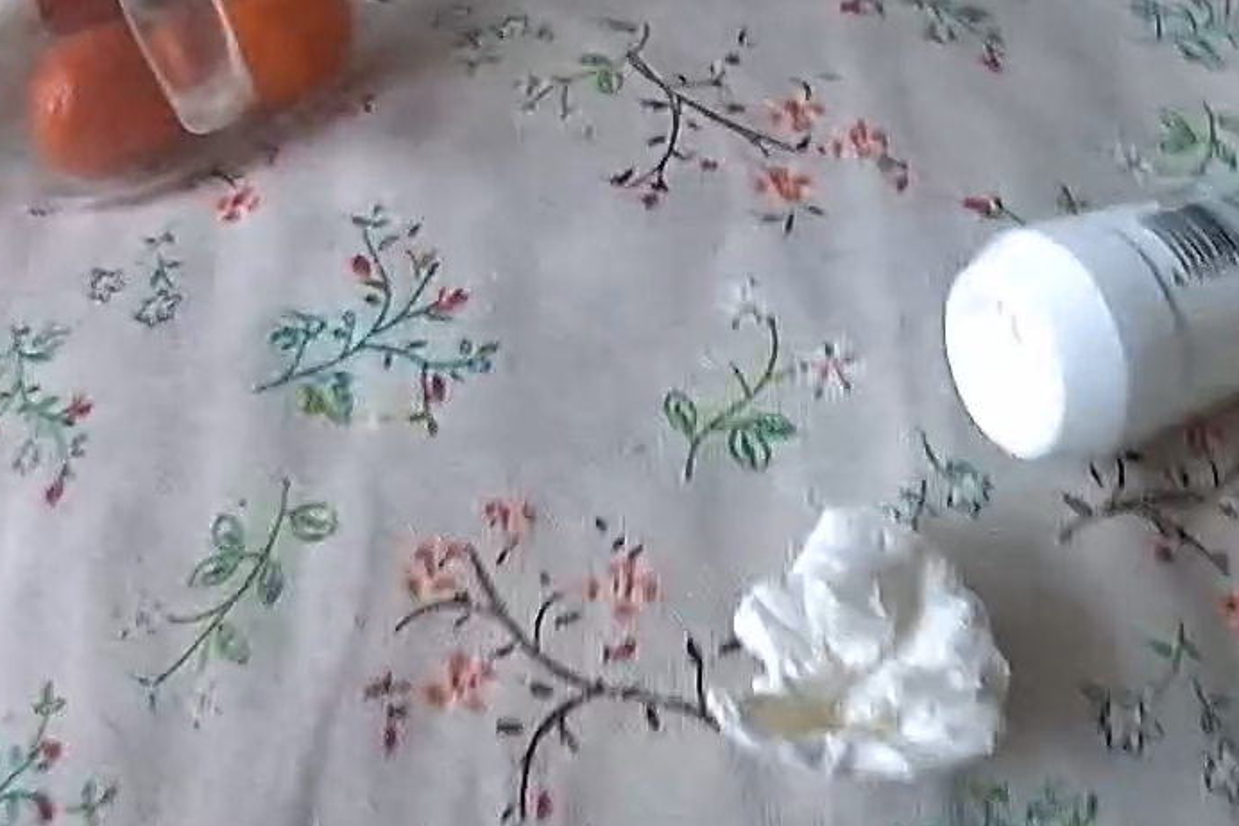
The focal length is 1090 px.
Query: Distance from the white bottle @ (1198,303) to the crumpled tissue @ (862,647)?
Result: Around 2.7in
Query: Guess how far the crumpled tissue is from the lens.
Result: Around 5.4in
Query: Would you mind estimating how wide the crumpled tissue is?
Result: Around 1.4in
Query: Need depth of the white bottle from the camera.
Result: Around 5.6in
